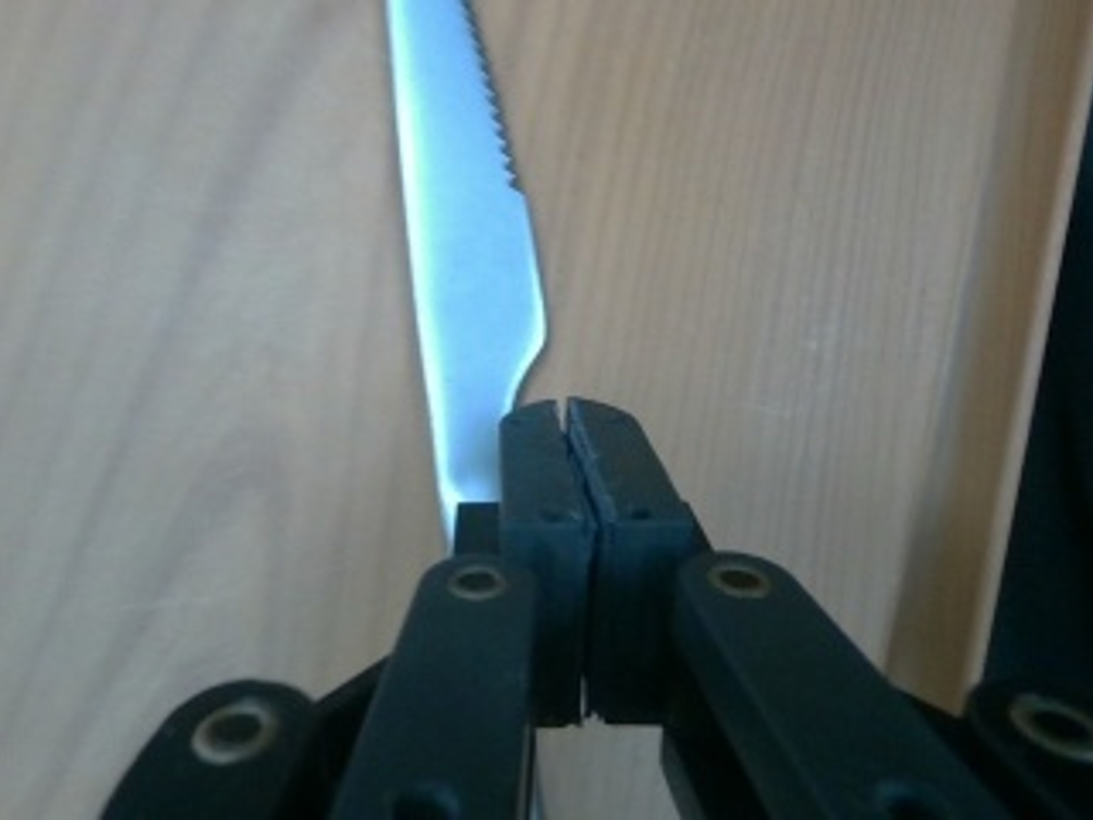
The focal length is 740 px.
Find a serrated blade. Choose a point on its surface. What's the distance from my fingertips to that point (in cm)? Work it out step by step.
Where the fingertips would meet: at (564, 459), depth ≈ 11.4 cm
Serrated blade: at (469, 227), depth ≈ 13.4 cm
Ahead = object depth − fingertip depth = 13.4 − 11.4 = 2.0 cm
Right of the fingertips ≈ -1.5 cm
Down from the fingertips ≈ -4.1 cm
Straight-line distance = √(ahead² + right² + down²) = √(2.0² + (-1.5)² + (-4.1)²) = 4.8 cm
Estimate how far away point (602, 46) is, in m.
0.139
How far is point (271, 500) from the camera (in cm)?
12.9
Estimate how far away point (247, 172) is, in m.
0.134
